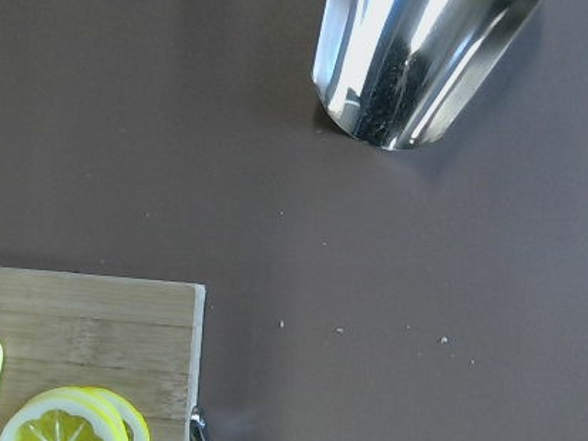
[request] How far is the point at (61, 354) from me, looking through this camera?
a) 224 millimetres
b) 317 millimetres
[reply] b) 317 millimetres
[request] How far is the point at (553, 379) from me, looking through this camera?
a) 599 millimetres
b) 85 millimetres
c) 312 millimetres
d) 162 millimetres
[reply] c) 312 millimetres
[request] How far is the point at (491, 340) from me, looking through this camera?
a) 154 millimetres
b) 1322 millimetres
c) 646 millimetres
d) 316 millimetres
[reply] d) 316 millimetres
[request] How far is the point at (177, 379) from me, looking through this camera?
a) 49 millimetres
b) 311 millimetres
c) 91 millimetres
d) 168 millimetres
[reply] b) 311 millimetres
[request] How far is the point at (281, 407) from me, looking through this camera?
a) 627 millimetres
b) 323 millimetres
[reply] b) 323 millimetres
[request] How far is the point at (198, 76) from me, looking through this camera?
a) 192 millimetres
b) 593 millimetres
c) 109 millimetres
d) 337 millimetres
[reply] d) 337 millimetres
